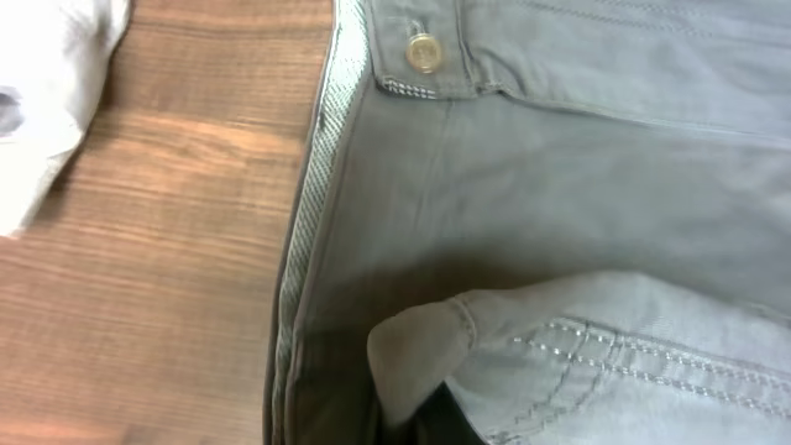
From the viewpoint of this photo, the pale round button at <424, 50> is 182 mm away.
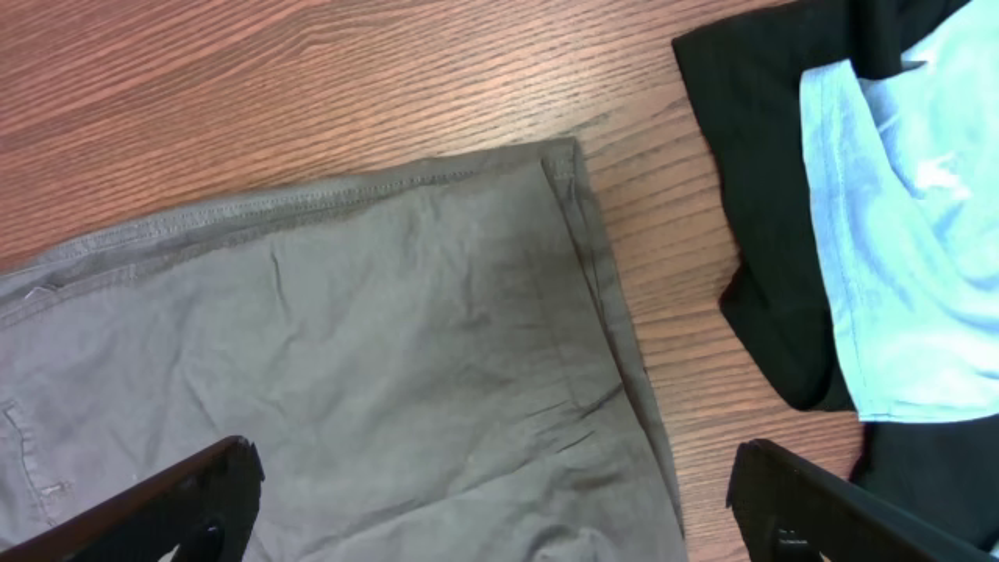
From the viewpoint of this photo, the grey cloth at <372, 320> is 321 mm away.
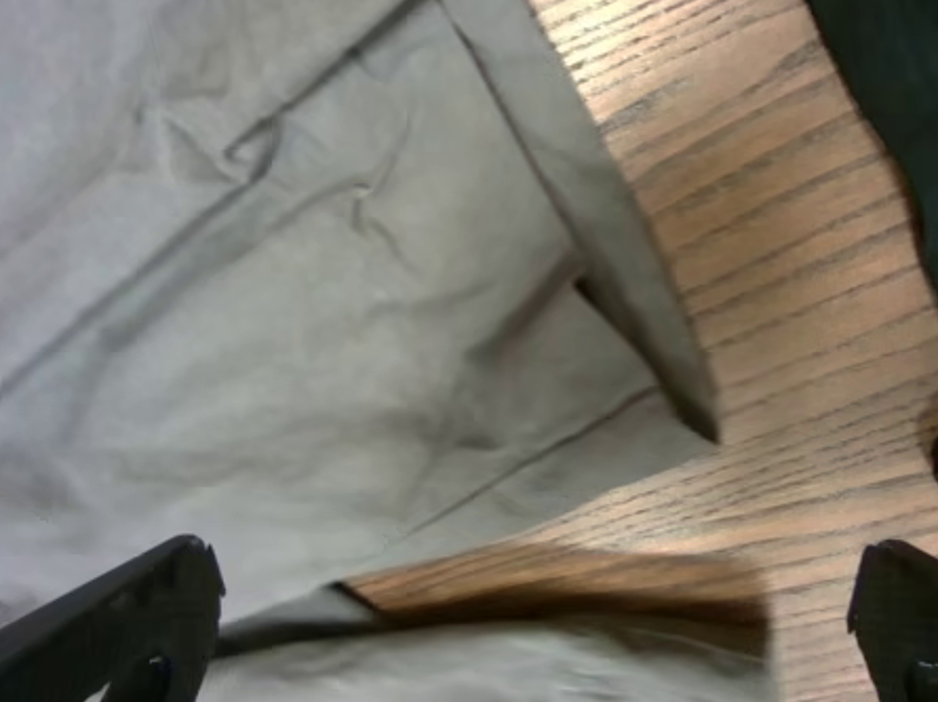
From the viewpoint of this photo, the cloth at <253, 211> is 200 mm away.
